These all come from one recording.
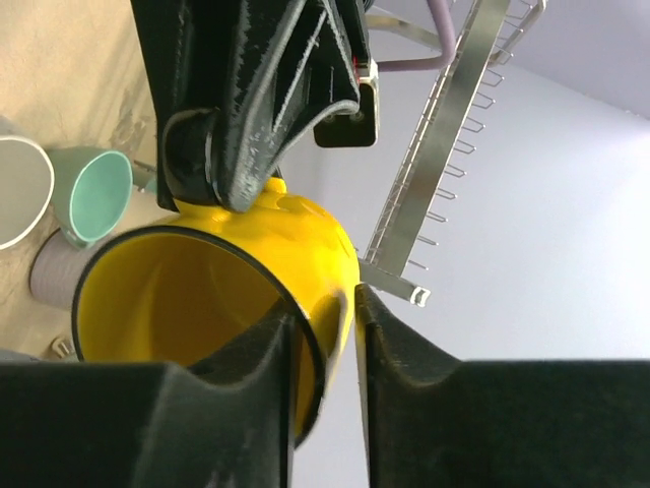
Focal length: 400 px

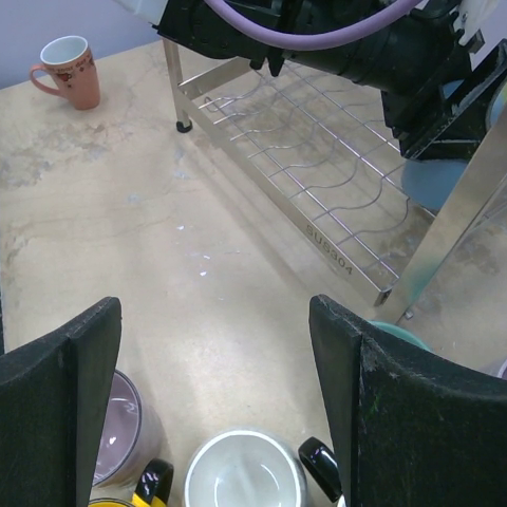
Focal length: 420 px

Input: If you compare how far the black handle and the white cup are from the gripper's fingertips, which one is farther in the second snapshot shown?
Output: The white cup
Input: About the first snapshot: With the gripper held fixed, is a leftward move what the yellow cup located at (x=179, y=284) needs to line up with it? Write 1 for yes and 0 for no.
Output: 0
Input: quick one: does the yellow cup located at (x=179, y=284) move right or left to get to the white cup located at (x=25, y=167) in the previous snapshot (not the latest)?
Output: Left
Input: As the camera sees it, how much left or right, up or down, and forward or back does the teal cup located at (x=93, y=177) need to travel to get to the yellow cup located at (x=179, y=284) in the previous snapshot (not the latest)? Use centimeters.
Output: Right: 18.5 centimetres, down: 8.8 centimetres and back: 25.1 centimetres
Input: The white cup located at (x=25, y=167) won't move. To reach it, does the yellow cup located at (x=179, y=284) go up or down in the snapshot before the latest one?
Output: Up
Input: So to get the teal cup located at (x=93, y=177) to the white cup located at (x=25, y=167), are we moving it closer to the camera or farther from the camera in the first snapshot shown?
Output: Closer
